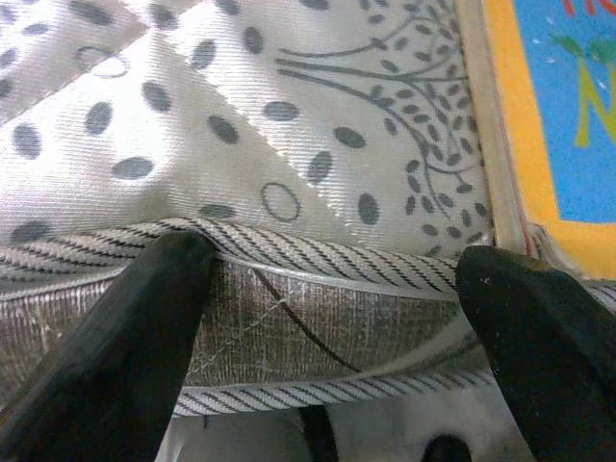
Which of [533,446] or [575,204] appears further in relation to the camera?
[575,204]

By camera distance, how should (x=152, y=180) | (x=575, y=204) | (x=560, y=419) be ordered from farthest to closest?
(x=575, y=204) > (x=152, y=180) > (x=560, y=419)

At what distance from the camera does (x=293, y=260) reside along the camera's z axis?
9.9cm

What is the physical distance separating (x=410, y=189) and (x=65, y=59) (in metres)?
0.092

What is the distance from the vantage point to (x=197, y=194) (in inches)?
3.79

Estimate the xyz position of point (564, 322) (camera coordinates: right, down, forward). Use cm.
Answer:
(4.2, 1.5, 6.4)

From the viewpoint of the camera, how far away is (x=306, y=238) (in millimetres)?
99

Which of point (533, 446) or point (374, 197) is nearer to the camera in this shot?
point (533, 446)

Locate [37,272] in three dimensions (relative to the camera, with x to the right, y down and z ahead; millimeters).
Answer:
(-61, 10, 88)

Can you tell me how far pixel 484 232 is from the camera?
10.9 cm

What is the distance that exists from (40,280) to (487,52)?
13.7cm

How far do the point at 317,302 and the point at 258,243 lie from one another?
0.022 meters

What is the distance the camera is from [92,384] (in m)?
0.054

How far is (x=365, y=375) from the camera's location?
0.350 ft

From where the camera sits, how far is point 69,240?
3.48 inches

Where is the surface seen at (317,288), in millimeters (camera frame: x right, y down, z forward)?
(2, 15, 101)

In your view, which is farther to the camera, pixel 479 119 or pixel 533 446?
pixel 479 119

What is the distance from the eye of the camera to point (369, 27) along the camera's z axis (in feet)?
0.386

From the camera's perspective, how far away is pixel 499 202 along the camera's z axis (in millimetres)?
109

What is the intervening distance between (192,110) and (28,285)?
5.5 cm

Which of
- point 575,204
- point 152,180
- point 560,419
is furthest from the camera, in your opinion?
point 575,204

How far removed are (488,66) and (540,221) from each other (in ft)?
0.162

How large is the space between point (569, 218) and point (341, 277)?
6.9cm
